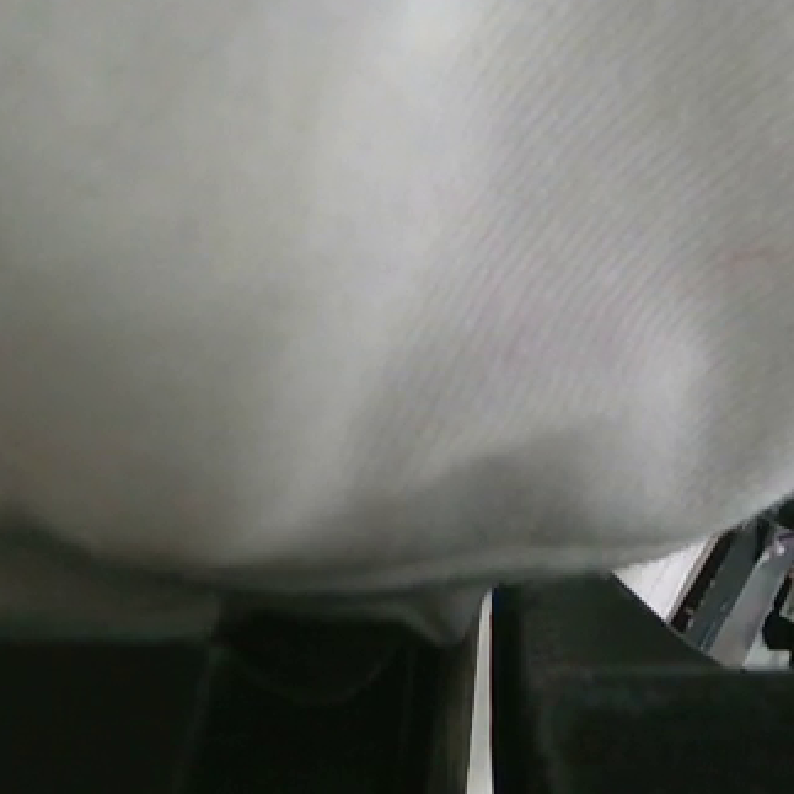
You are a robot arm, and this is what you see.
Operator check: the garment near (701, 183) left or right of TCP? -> right
